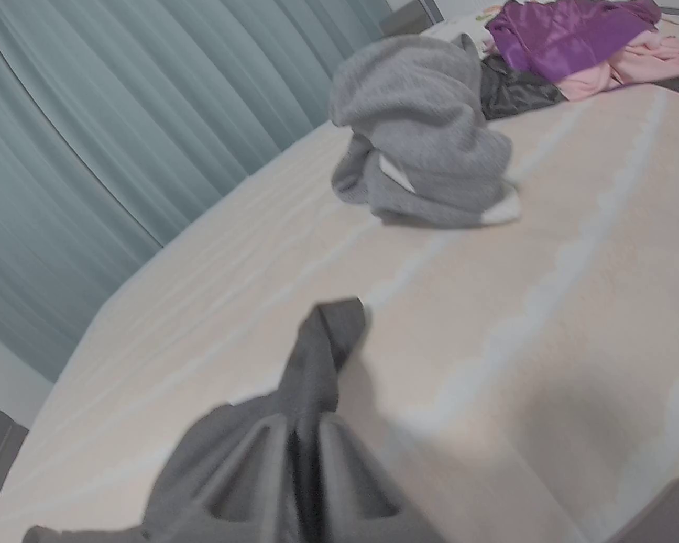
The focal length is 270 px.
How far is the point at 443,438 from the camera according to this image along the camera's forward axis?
0.094m

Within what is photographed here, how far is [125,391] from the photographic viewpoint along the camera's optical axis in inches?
9.58

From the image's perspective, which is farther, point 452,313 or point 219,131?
point 219,131

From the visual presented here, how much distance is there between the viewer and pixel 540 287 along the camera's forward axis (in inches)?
4.60

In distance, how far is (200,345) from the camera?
0.232 m

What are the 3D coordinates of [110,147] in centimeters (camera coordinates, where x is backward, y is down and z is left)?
(-92.9, -59.8, 104.9)

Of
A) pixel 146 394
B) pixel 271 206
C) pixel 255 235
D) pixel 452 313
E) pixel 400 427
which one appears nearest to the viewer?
pixel 400 427

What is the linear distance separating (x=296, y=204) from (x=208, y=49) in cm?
115.4

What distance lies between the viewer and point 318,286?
0.206 metres

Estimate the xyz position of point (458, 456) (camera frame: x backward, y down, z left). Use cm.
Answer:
(-8.6, 6.7, -4.6)

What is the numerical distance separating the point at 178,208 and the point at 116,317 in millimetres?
771

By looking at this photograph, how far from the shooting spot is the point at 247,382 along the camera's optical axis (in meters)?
0.167

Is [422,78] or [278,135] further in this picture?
[278,135]

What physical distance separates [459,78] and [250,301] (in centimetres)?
29.7

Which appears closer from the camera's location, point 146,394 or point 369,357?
point 369,357

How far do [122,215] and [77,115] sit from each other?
55.4cm

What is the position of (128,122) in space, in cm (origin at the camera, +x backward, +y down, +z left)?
(-91.3, -70.2, 94.0)

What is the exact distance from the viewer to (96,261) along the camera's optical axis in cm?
112.2

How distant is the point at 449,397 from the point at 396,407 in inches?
0.91

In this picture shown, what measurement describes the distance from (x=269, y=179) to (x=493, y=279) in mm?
621

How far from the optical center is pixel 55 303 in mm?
1108

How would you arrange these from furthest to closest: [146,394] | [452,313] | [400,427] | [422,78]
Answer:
[146,394], [422,78], [452,313], [400,427]

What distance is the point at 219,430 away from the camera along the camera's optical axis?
12.5 cm
